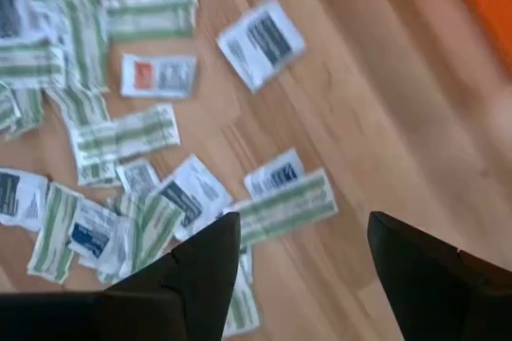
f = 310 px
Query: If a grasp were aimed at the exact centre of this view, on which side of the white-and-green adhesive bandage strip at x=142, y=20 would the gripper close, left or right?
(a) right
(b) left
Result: a
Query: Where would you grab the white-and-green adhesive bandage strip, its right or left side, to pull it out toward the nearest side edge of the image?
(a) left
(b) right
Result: a
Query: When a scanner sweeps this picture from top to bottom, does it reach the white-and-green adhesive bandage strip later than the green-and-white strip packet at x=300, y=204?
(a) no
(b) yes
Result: a
